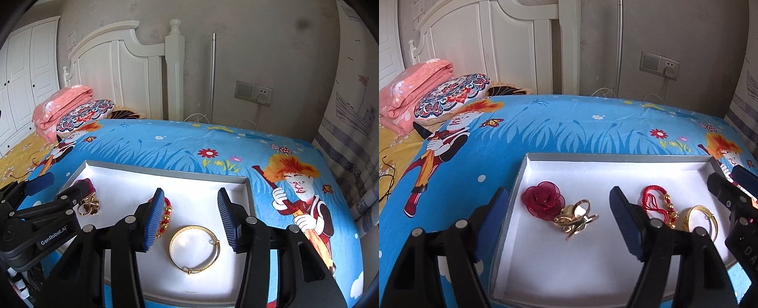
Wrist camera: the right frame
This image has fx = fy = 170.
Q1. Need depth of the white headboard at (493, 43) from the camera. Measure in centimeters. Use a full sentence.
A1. The distance from the camera to the white headboard at (493, 43) is 65.9 centimeters.

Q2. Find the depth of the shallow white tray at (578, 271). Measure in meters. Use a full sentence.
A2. The range from the camera to the shallow white tray at (578, 271) is 0.132 meters.

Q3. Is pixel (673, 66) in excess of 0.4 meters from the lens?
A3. yes

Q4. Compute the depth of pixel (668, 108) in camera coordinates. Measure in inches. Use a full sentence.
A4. From where the picture was taken, pixel (668, 108) is about 15.0 inches away.

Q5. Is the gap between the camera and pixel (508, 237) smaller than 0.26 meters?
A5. yes

